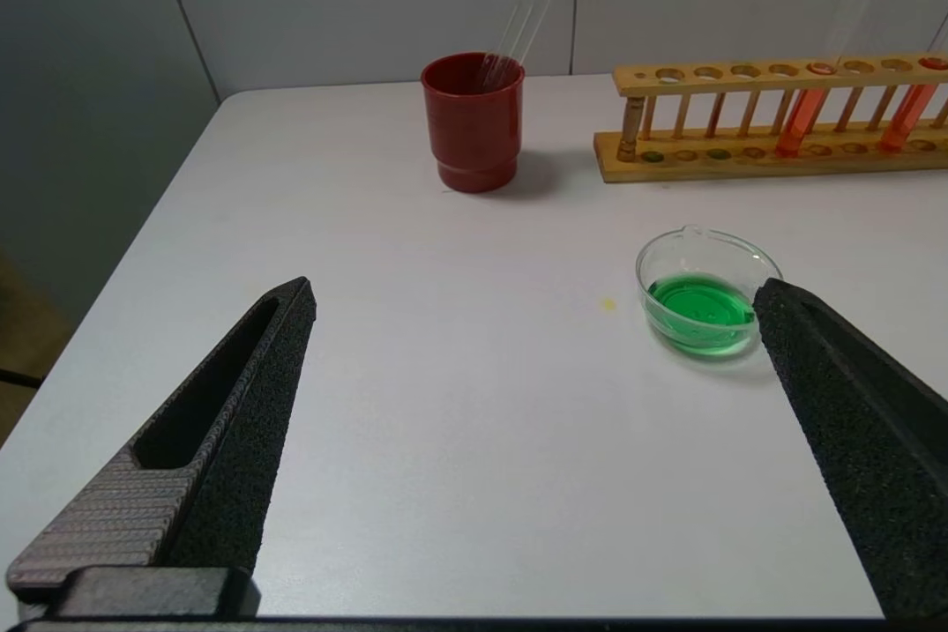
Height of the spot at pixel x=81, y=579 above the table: 220 mm
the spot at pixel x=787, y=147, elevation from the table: 18 mm
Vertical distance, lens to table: 283 mm
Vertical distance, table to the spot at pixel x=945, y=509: 213 mm
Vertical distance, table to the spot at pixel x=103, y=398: 0 mm
